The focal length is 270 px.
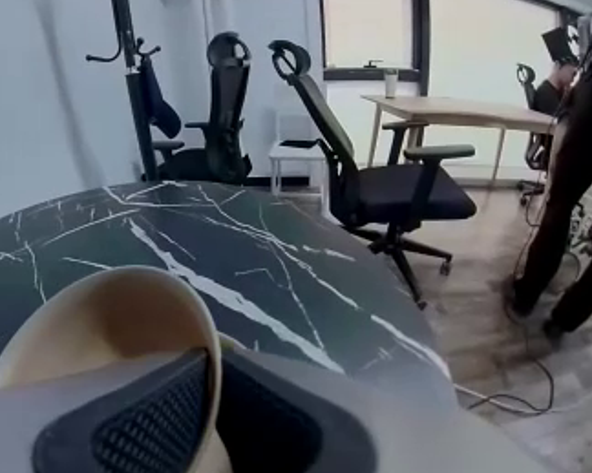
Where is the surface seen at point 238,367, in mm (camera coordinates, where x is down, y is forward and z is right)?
(48, 93, -19)

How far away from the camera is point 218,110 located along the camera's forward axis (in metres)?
1.159

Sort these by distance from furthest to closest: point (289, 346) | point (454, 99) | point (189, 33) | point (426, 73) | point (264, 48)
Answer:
point (426, 73), point (454, 99), point (264, 48), point (189, 33), point (289, 346)

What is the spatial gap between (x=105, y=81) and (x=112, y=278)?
1.363 m

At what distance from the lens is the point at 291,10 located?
5.462 ft

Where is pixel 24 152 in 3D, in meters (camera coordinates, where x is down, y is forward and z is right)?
(-0.261, 0.555, -0.832)

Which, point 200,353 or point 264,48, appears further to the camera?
point 264,48

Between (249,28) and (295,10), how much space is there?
1.201 ft

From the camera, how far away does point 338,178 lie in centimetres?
123.3

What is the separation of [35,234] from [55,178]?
59.5 centimetres

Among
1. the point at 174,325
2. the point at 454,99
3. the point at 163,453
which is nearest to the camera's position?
the point at 163,453

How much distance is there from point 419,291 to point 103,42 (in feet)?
6.194

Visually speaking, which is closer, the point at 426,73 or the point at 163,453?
the point at 163,453

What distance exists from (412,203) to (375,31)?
1869 millimetres

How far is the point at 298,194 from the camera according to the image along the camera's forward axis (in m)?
2.277

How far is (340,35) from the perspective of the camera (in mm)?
2020

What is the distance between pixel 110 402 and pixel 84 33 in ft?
4.604

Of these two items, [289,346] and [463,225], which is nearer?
[289,346]

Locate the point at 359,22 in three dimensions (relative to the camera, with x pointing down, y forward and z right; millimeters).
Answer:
(-1741, 1978, 633)

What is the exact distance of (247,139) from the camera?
2111mm

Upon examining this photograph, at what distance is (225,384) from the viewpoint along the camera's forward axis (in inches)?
3.82

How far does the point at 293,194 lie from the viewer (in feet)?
7.461

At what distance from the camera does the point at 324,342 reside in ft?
0.764
